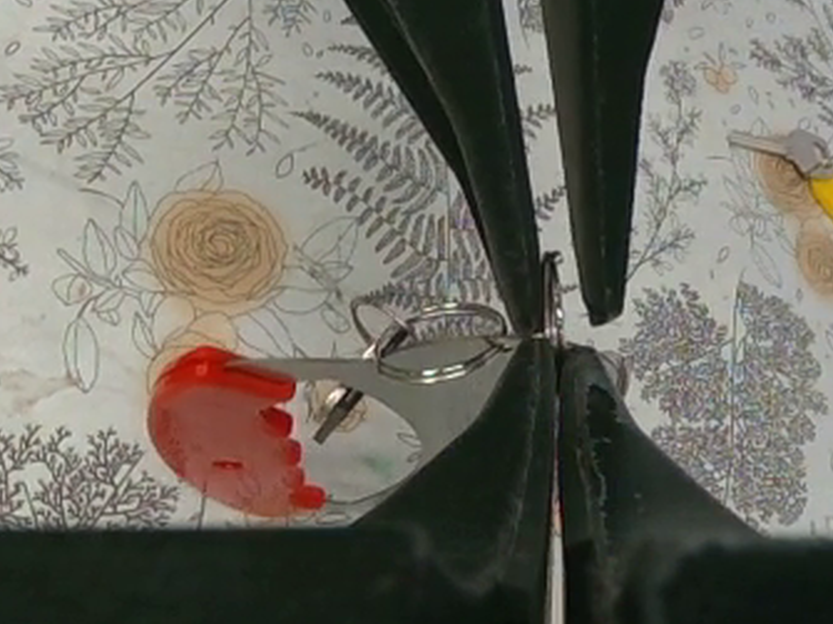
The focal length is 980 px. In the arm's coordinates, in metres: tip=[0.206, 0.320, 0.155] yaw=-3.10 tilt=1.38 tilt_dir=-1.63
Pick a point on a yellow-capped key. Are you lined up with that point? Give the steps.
Yellow-capped key: pixel (799, 150)
Where the gripper would land, going straight down: (320, 541)
Offset right in the picture ≈ 0.185 m
Offset up in the picture ≈ 0.178 m
Picture right, in the arm's axes = (cos(yaw), sin(yaw)) = (cos(-3.10), sin(-3.10)) = (-0.999, -0.042)
Picture up, in the arm's axes = (-sin(yaw), cos(yaw)) = (0.042, -0.999)
Move = offset right * picture right + offset up * picture up = 0.185 * (-0.999, -0.042) + 0.178 * (0.042, -0.999) = (-0.177, -0.186) m
Target = tip + move = (0.206, 0.320) + (-0.177, -0.186) = (0.029, 0.134) m
Length of the move = sqrt((-0.177)^2 + (-0.186)^2) = 0.257 m
Lined up (within 0.02 m)? 0.257 >= 0.02, so no
